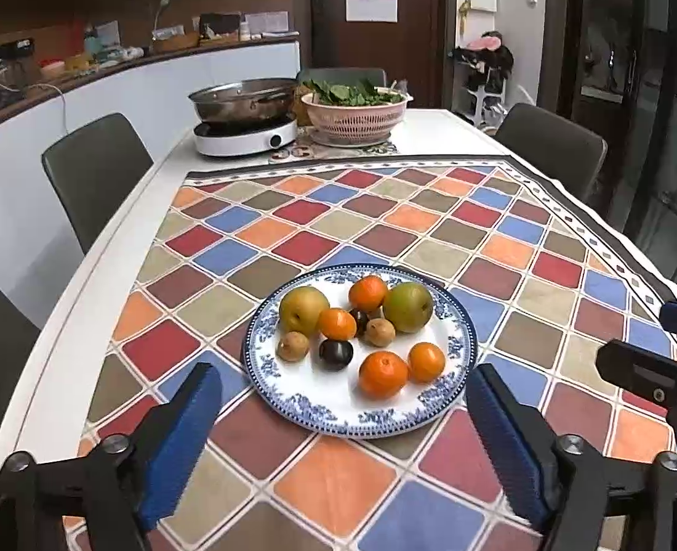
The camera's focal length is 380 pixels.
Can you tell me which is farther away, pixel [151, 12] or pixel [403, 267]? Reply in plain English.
Pixel [151, 12] is more distant.
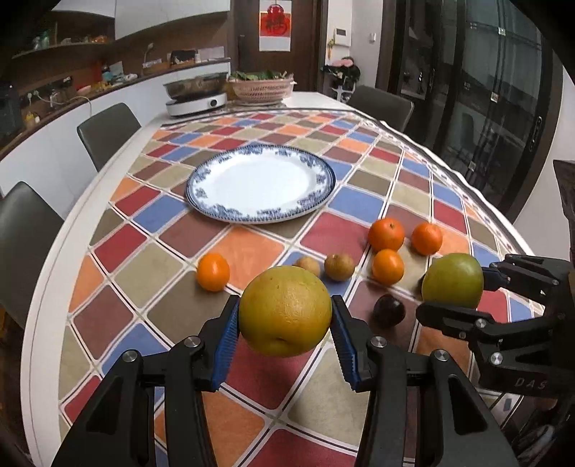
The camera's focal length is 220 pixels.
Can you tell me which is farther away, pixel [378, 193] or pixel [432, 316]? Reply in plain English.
Pixel [378, 193] is more distant.
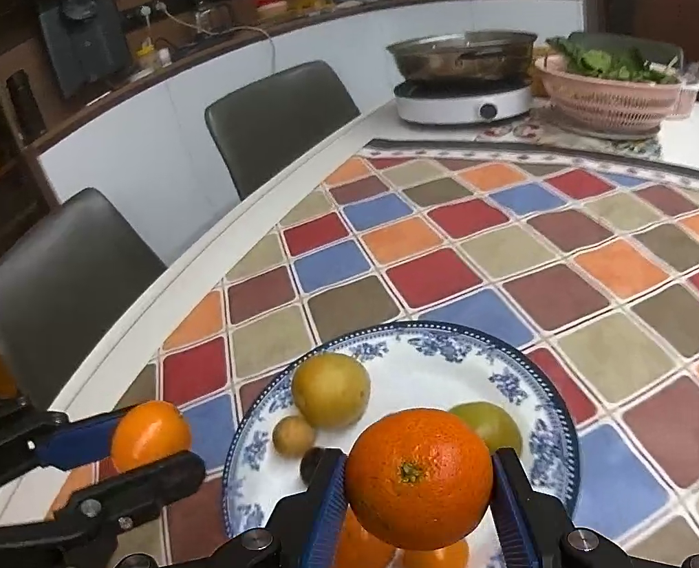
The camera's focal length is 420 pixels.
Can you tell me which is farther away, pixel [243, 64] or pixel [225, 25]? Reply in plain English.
Pixel [225, 25] is more distant.
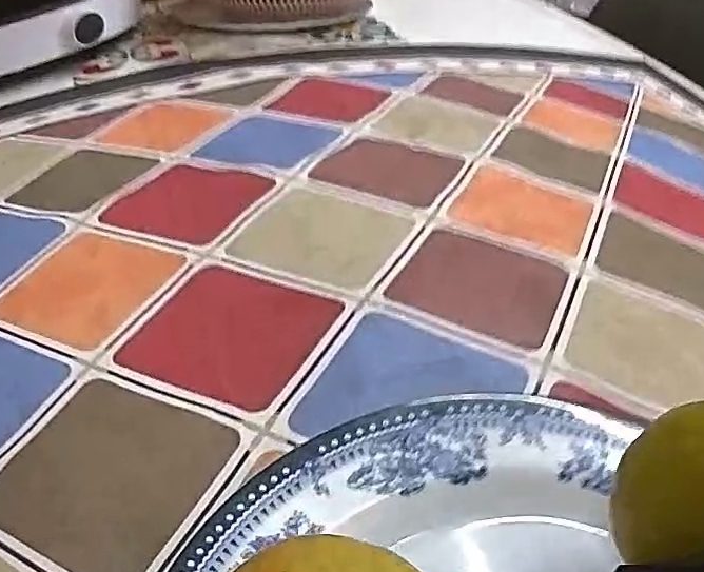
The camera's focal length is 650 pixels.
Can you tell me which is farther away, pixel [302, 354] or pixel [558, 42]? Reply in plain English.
Pixel [558, 42] is more distant.
